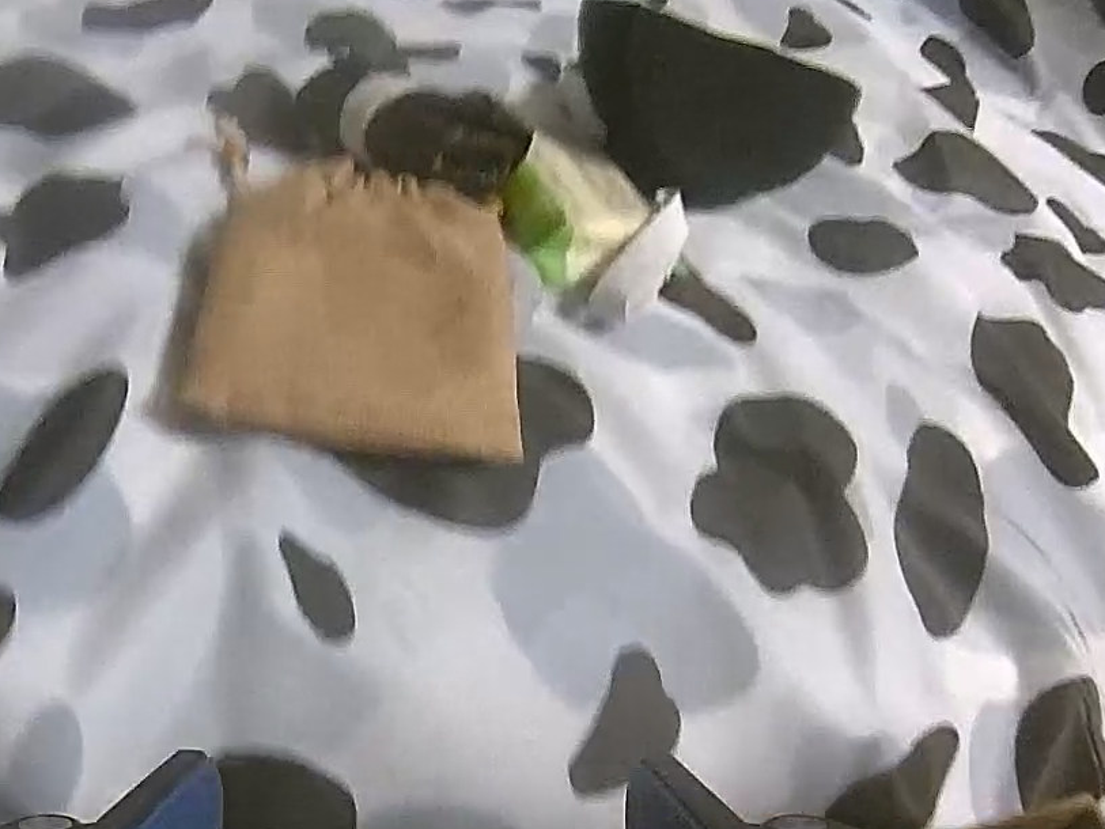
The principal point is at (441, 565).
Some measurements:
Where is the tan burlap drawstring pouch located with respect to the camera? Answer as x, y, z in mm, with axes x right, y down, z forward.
(-21, -68, 289)
